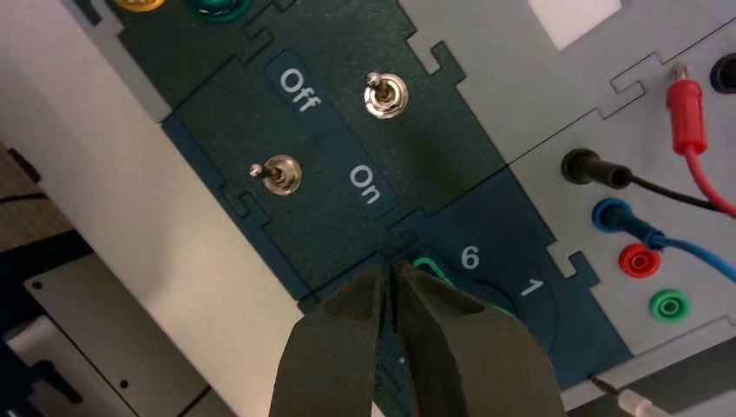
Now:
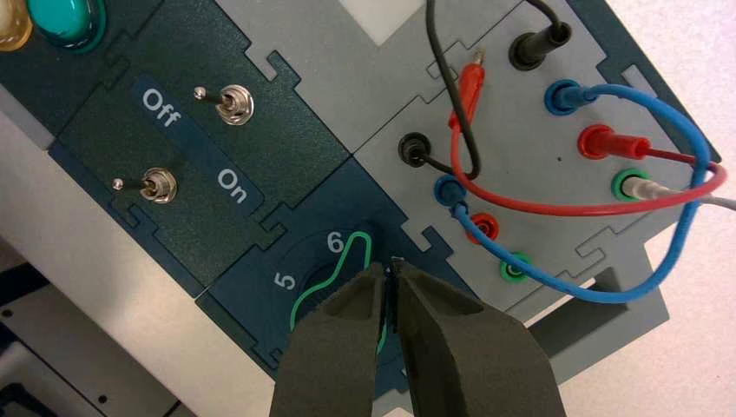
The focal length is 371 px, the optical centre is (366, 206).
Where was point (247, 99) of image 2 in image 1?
[402, 91]
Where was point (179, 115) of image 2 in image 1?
[318, 101]
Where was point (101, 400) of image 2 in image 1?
[123, 385]
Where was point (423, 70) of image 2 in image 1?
[607, 82]
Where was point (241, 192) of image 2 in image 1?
[374, 192]
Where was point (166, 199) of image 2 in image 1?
[287, 191]
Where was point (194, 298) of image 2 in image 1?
[297, 301]
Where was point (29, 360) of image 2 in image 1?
[54, 337]
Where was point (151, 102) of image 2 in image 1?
[289, 83]
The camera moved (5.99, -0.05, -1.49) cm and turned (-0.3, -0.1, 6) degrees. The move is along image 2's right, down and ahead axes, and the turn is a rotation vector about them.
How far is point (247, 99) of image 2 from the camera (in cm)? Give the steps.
In image 1: (402, 91)
Lens distortion: small
Corrected for the turn = (402, 91) rotated by (0.3, 0.1, -6) degrees = (390, 86)
Shift in x = 390 - 247 = 143 px
Pixels from centre = 390 - 366 = 24 px
Depth = (focal length × move right - pixels from centre × move ahead) / shift = (371 × 5.99 - 24 × (-1.49)) / 143 = (2222.29 - (-35.76)) / 143 = 2258.05 / 143 = 15.8 cm
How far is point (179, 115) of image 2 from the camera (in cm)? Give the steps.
In image 1: (318, 101)
Lens distortion: small
Corrected for the turn = (318, 101) rotated by (0.3, 0.1, -6) degrees = (308, 104)
Shift in x = 308 - 179 = 129 px
Pixels from centre = 308 - 366 = -58 px
Depth = (focal length × move right - pixels from centre × move ahead) / shift = (371 × 5.99 - (-58) × (-1.49)) / 129 = (2222.29 - 86.42) / 129 = 2135.87 / 129 = 16.6 cm
